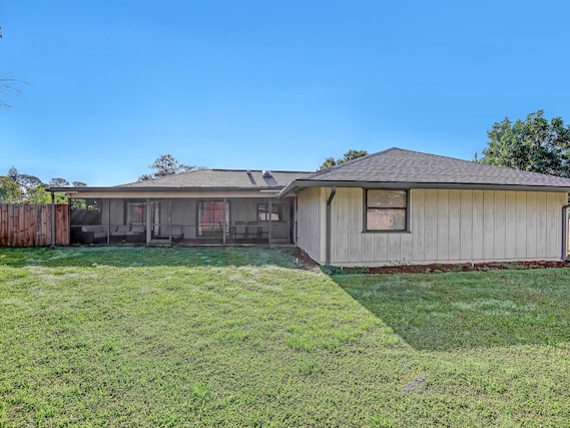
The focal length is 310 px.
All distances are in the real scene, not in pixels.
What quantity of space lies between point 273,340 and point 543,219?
881 cm

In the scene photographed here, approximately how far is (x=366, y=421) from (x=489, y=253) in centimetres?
772

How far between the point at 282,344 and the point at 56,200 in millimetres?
22561

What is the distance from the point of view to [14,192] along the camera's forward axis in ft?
113

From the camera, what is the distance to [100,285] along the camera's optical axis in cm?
583

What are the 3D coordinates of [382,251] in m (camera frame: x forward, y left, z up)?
(7.64, -2.45, -0.93)

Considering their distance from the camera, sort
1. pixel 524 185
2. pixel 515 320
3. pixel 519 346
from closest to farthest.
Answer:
pixel 519 346 < pixel 515 320 < pixel 524 185

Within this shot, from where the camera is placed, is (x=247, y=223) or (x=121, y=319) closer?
(x=121, y=319)

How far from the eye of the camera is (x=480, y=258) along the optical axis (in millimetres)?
7969

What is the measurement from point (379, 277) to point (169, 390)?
4.94 m

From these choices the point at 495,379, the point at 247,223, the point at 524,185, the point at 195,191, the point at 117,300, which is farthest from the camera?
the point at 247,223

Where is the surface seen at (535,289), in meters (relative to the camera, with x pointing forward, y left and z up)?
(5.42, -4.57, -1.37)

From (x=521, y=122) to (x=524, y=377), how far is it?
53.4ft

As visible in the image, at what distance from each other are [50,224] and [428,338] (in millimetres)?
12683

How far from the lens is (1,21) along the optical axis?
4.83 m

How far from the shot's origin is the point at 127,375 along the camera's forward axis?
2.70 m

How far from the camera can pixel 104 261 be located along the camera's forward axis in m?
8.31

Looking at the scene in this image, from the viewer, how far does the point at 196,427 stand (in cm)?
204

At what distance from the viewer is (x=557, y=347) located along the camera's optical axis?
3082mm

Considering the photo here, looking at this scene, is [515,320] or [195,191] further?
[195,191]

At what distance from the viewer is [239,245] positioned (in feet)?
38.7

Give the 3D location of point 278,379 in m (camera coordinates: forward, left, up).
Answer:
(2.59, 0.05, -1.39)
